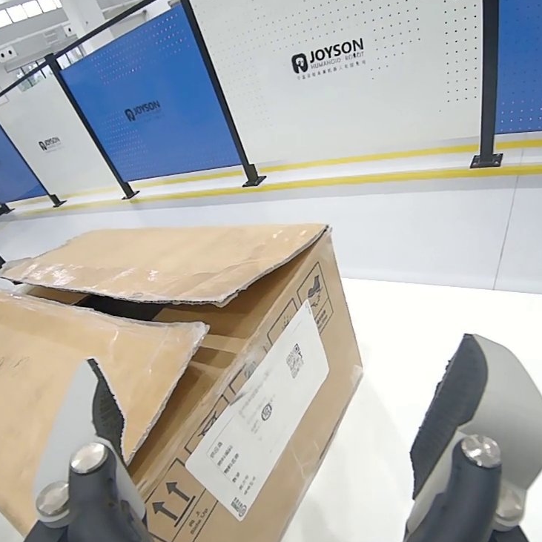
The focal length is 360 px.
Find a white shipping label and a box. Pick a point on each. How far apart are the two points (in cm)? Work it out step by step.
White shipping label: at (236, 454), depth ≈ 20.3 cm
Box: at (259, 302), depth ≈ 21.2 cm
Offset in the image plane ≈ 8.5 cm
Depth offset = 21.2 − 20.3 = 0.9 cm
Total distance = √(offset in the image plane² + depth offset²) = √(8.5² + 0.9²) = 8.5 cm
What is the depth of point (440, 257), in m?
1.38
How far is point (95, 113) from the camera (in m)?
2.67
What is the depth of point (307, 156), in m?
2.30
